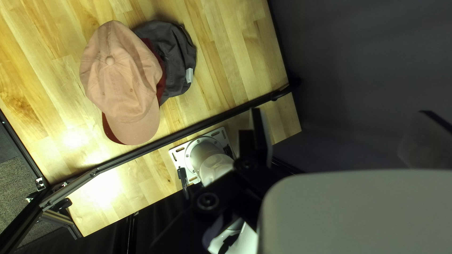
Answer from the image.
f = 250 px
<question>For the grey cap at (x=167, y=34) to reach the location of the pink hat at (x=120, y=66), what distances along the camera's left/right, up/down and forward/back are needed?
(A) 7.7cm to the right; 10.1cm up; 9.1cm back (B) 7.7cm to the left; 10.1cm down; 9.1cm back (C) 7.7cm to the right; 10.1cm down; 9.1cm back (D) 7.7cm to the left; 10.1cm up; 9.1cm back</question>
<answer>(B) 7.7cm to the left; 10.1cm down; 9.1cm back</answer>
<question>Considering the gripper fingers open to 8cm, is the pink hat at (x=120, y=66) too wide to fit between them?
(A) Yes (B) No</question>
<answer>(A) Yes</answer>
